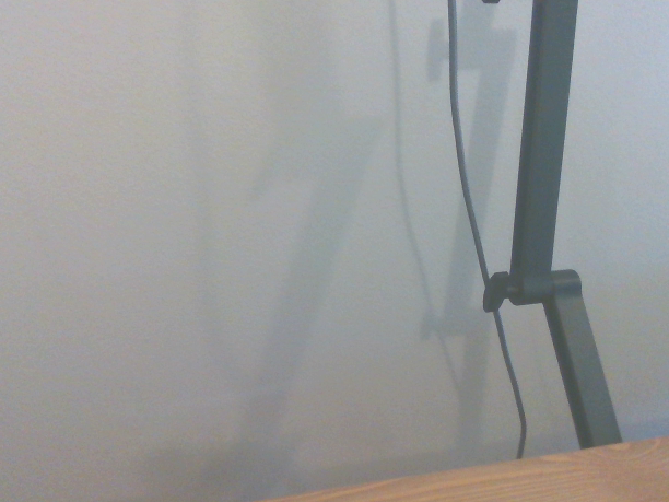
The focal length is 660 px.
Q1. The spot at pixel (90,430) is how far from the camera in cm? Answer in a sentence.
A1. The distance from the camera to the spot at pixel (90,430) comes out to 70.9 centimeters.

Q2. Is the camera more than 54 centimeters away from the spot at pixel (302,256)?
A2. Yep

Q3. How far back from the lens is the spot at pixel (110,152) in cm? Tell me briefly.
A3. The depth of the spot at pixel (110,152) is 57.9 centimeters.

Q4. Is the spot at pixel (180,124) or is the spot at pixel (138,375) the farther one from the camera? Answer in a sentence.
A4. Of the spot at pixel (180,124) and the spot at pixel (138,375), the more distant from the viewpoint is the spot at pixel (138,375).

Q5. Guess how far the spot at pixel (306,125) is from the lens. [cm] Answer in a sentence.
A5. The spot at pixel (306,125) is at a depth of 60.7 centimeters.

